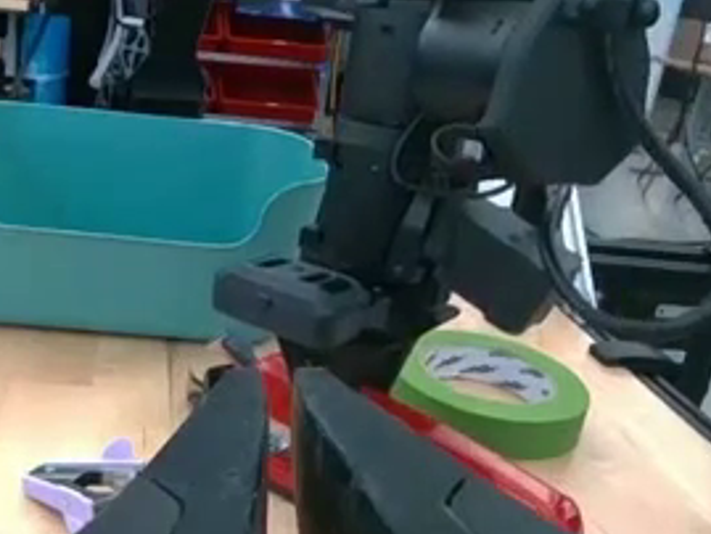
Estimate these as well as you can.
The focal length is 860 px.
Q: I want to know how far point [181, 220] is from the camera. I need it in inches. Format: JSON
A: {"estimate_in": 27.4}
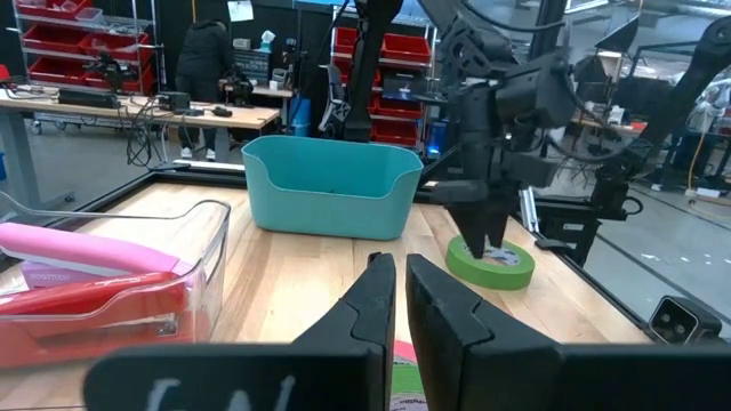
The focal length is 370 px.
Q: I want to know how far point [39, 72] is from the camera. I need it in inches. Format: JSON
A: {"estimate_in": 147.6}
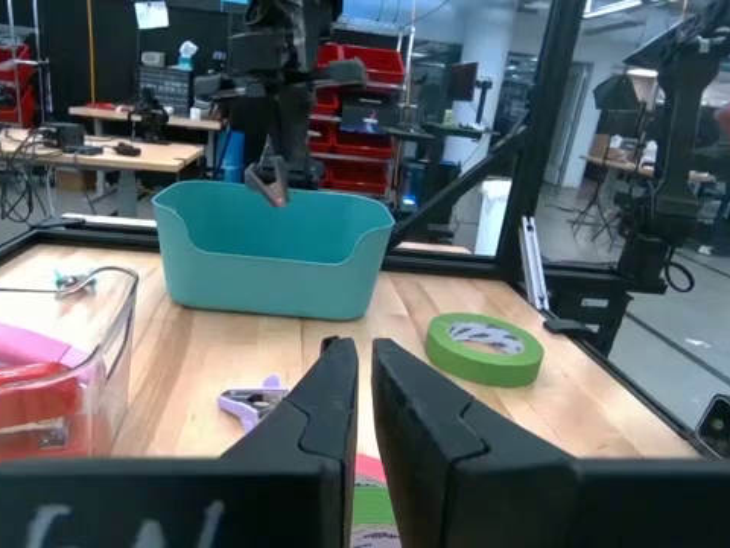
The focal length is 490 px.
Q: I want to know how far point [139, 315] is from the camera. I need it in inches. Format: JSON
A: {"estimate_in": 20.6}
